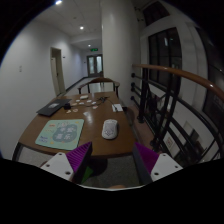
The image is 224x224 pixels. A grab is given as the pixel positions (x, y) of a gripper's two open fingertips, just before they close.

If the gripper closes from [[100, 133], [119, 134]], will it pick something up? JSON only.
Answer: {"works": true}

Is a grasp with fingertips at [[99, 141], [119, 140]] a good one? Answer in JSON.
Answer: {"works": false, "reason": "misses"}

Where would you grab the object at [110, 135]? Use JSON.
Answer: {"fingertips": [[101, 129], [119, 130]]}

